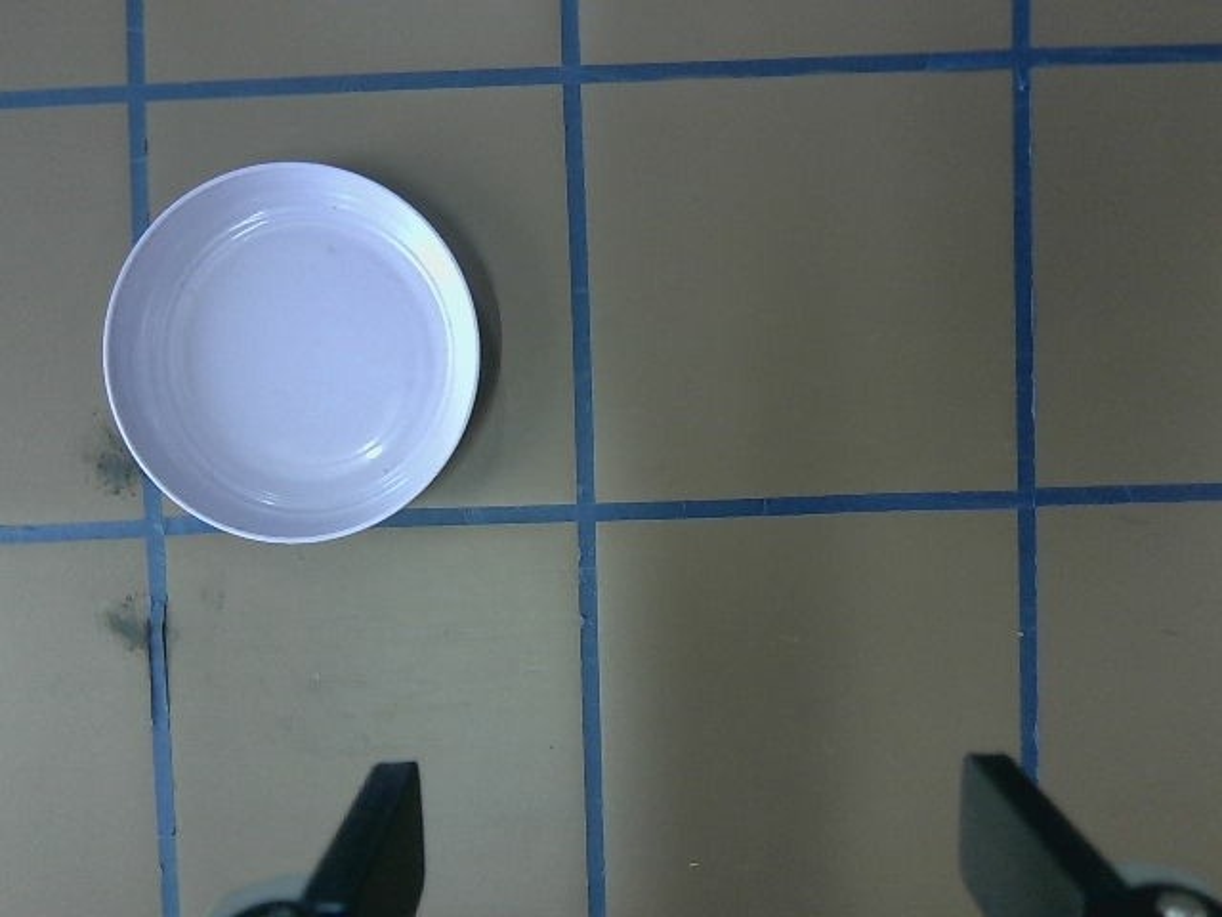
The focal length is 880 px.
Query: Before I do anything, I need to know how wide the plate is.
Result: 197 millimetres
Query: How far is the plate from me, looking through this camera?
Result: 483 millimetres
